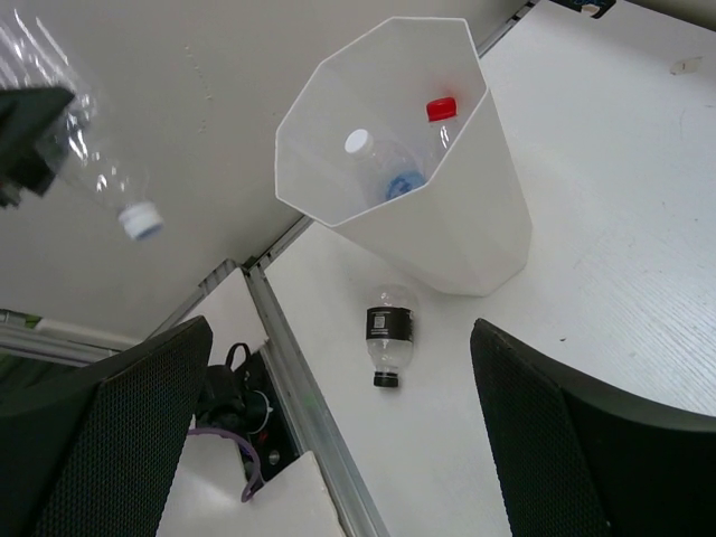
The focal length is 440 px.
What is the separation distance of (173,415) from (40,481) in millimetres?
50

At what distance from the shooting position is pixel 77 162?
0.34 metres

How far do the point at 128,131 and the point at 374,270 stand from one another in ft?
1.34

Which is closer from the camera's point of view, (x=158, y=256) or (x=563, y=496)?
(x=563, y=496)

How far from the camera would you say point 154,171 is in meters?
0.68

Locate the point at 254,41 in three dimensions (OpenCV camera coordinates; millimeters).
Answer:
(-146, -328, 611)

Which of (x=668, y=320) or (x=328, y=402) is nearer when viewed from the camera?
(x=668, y=320)

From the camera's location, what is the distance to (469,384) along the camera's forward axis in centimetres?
54.5

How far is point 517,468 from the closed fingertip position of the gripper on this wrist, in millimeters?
69

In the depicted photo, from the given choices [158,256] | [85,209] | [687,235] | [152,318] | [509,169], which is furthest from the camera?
[152,318]

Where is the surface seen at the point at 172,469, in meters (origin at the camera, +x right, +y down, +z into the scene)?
(-0.052, 0.054, 0.121)

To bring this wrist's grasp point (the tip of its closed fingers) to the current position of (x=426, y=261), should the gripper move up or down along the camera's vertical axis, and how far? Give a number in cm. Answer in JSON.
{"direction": "up", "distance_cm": 3.1}

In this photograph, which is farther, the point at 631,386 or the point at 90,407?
the point at 631,386

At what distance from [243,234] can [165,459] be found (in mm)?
772

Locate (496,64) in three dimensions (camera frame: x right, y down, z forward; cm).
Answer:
(22.2, -34.0, 70.1)

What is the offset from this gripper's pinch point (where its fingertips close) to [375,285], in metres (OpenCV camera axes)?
(0.032, 0.000, 0.527)

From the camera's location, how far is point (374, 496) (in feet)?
1.84

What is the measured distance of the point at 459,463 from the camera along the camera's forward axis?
1.699 ft

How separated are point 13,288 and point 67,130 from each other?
1.724ft

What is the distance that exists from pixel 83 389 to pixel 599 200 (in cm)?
58.3

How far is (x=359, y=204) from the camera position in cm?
50.1

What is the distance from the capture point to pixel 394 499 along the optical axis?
545 millimetres

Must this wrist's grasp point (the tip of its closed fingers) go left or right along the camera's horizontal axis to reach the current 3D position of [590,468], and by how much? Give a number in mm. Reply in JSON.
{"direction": "right", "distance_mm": 46}

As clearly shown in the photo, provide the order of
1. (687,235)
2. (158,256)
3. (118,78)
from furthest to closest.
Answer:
(158,256) > (118,78) > (687,235)

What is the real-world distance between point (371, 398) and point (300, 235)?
13.27 inches

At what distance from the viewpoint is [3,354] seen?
764 mm

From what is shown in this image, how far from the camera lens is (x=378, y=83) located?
471 mm
